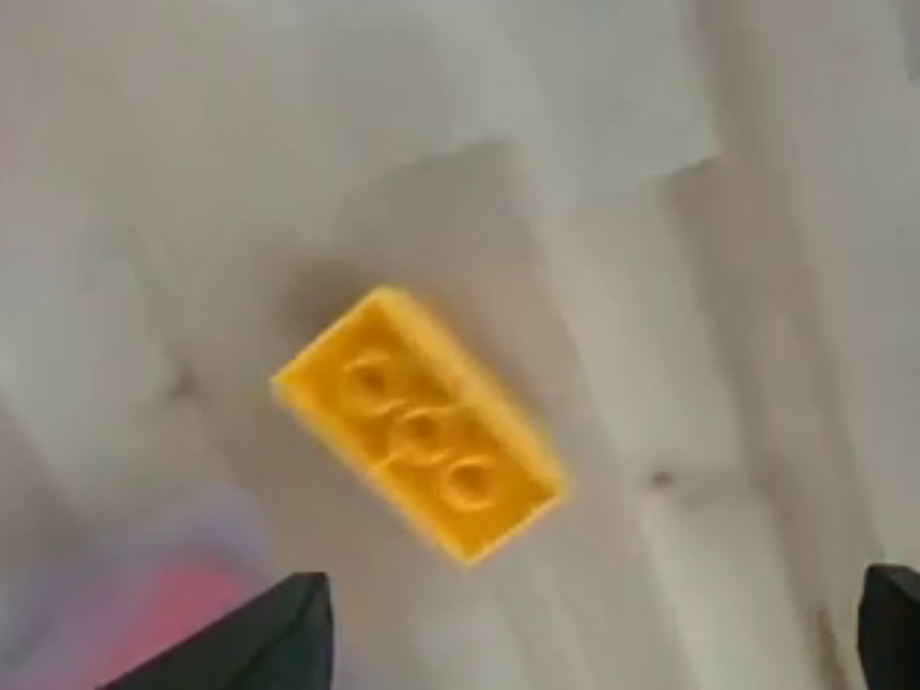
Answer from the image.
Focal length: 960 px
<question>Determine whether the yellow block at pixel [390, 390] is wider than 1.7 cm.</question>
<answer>Yes</answer>
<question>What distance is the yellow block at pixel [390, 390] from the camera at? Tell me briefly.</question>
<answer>Roughly 21.3 cm from the viewpoint.</answer>
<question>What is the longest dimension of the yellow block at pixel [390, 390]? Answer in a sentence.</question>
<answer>It comes to about 6.3 cm.</answer>
